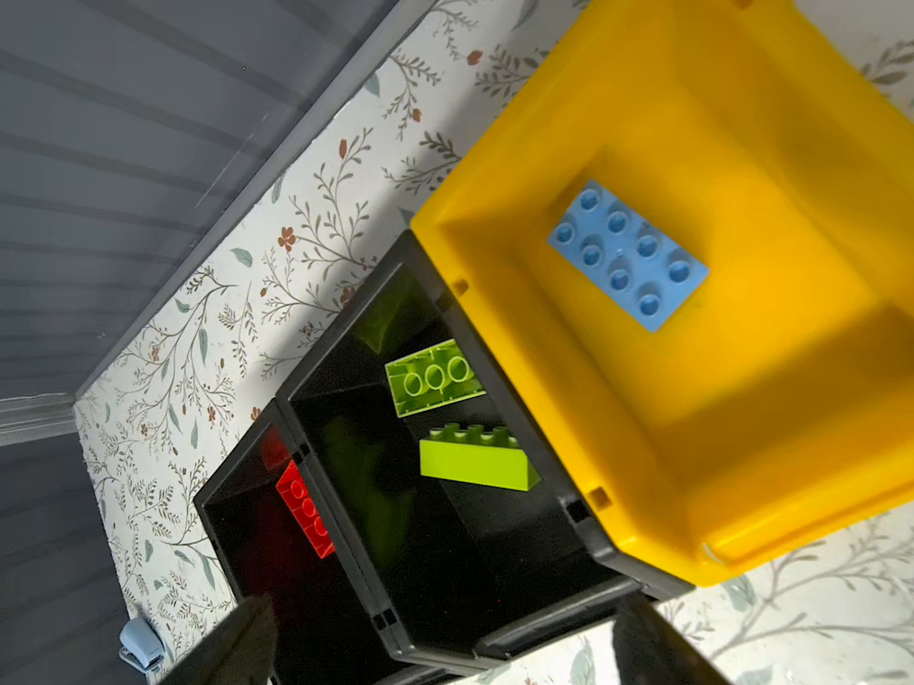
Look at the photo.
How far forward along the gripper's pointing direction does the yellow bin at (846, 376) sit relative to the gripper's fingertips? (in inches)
Approx. 3.5 in.
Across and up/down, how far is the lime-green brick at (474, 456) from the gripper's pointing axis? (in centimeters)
It's 1.1 cm to the right and 4.7 cm down in the gripper's frame.
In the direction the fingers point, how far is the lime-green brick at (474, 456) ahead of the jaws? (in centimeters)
About 12.2 cm along the axis.
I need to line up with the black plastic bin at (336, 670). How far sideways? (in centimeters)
Roughly 7.7 cm to the left.
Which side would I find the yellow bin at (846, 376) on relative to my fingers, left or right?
The answer is right.
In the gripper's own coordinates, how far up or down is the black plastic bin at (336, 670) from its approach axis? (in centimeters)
Move 20.7 cm down.
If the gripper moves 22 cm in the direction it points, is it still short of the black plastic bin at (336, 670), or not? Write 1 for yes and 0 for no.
0
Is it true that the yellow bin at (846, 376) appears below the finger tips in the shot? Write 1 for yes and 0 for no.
0.
